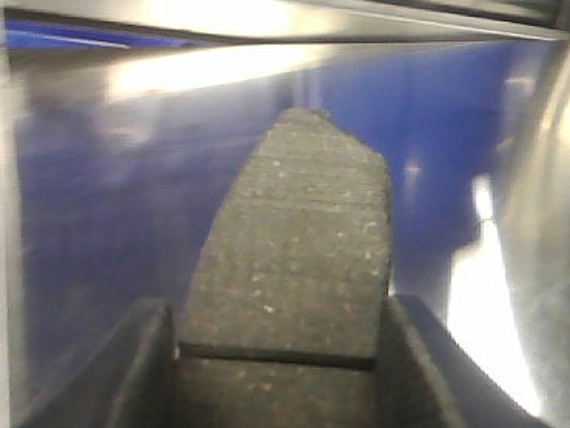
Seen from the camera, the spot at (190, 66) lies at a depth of 61.6 cm.
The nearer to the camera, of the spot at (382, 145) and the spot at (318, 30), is the spot at (382, 145).
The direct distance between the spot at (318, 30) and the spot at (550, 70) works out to 22.5 cm.
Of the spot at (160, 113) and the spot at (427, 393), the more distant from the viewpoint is the spot at (160, 113).
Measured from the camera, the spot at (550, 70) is 71.5 cm away.
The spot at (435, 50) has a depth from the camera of 71.3 cm.
